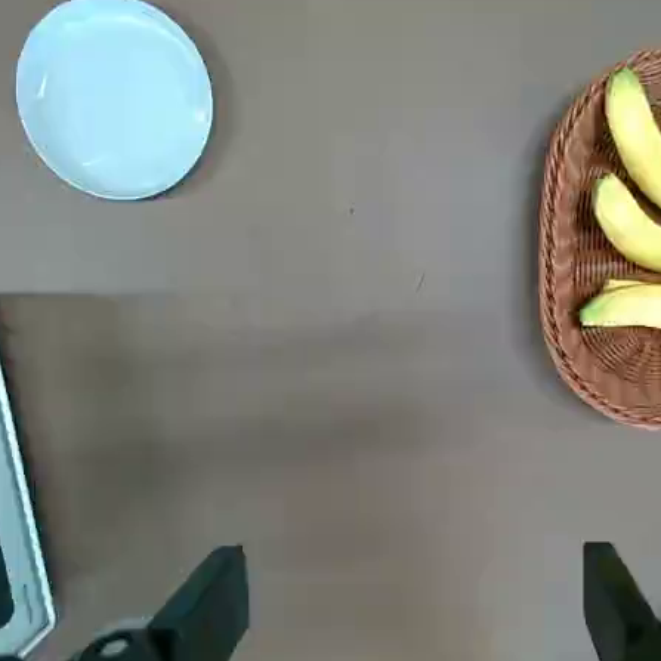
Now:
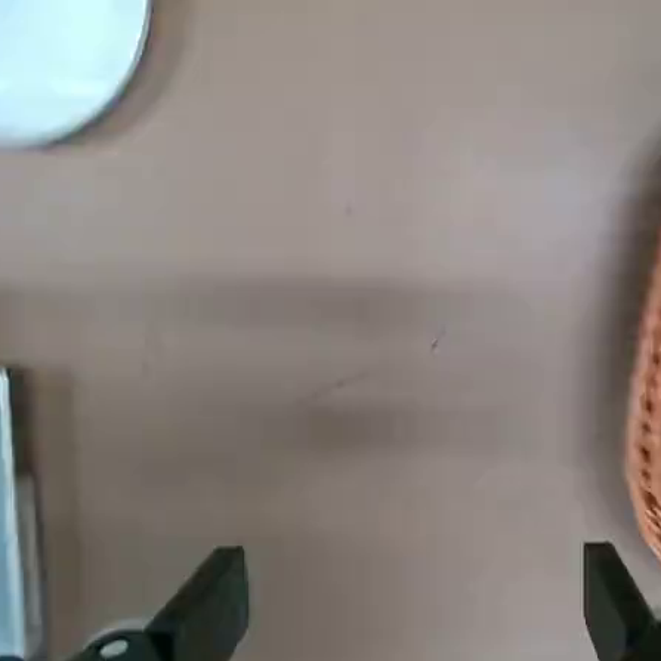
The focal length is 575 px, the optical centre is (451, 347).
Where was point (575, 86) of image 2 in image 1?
[484, 108]
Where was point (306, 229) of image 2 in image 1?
[325, 223]
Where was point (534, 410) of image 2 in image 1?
[489, 320]
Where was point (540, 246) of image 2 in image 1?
[477, 213]
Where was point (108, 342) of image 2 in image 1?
[202, 317]
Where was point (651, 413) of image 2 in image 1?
[553, 301]
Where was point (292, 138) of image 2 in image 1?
[307, 165]
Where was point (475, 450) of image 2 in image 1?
[455, 353]
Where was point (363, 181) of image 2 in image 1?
[357, 187]
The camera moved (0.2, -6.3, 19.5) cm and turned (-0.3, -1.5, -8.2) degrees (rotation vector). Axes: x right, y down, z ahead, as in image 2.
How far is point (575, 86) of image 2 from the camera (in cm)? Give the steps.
Match in image 1: (484, 108)
Lens distortion: small
Without the rotation = (484, 108) rotated by (0.3, 1.5, 8.2) degrees = (533, 112)
Parallax in x = 533 − 575 = -42 px
Pixels from centre = 533 − 451 = 82 px
Depth = (focal length × move right − pixels from centre × move ahead) / parallax = (575 × 0.2 − 82 × 19.5) / (-42) = (115 − 1599) / (-42) = -1484 / (-42) = 35.3 cm
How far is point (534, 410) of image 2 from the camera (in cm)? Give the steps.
Match in image 1: (489, 320)
Lens distortion: small
Without the rotation = (489, 320) rotated by (0.3, 1.5, 8.2) degrees = (508, 324)
Parallax in y = 324 − 410 = -86 px
Pixels from centre = 324 − 347 = -23 px
Depth = (focal length × move down − pixels from centre × move ahead) / parallax = (575 × (-6.3) − (-23) × 19.5) / (-86) = (-3622.5 − (-448.5)) / (-86) = -3174 / (-86) = 36.9 cm
